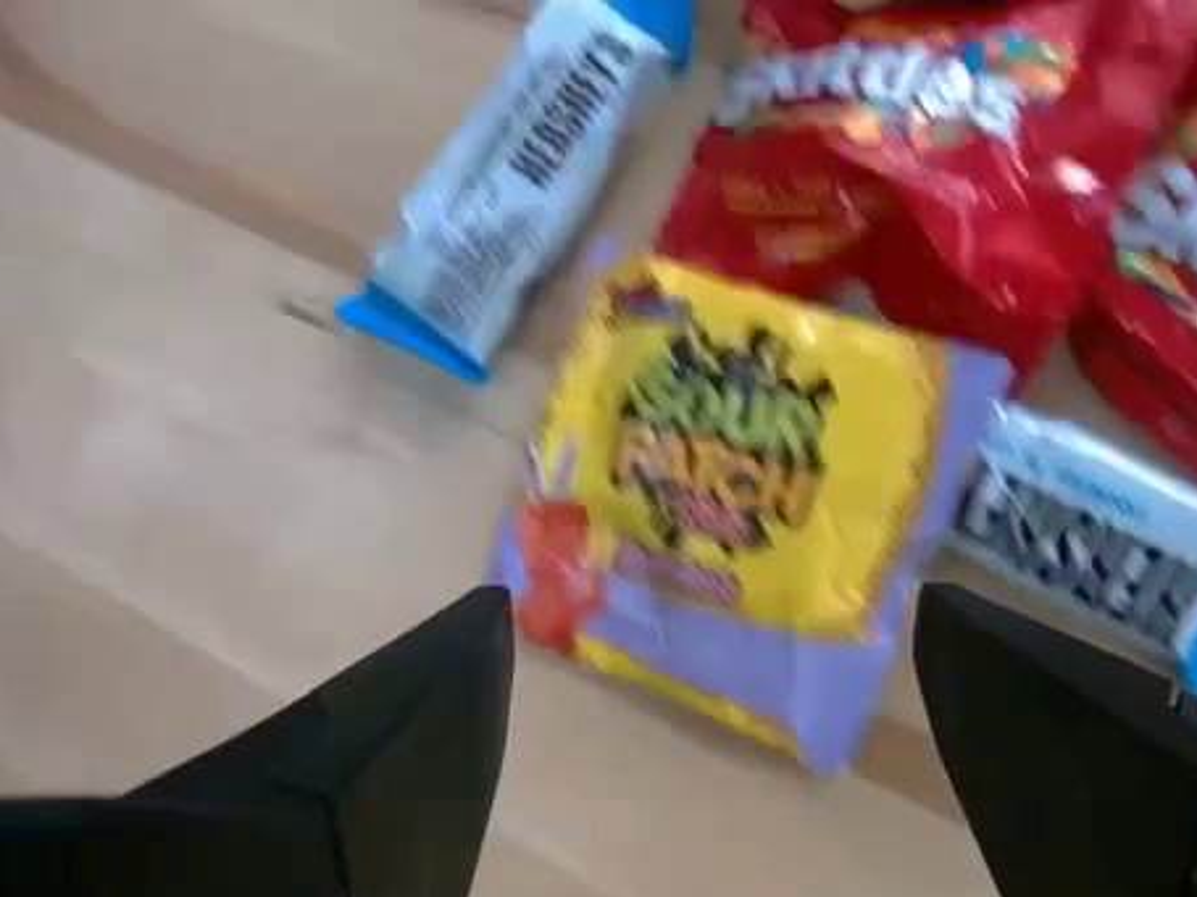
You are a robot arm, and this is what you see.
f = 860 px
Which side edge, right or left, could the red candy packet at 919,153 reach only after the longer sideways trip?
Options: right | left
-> left
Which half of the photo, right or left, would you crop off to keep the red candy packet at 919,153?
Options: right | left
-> left
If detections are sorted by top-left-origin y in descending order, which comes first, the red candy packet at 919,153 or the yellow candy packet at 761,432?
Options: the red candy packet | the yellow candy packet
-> the yellow candy packet
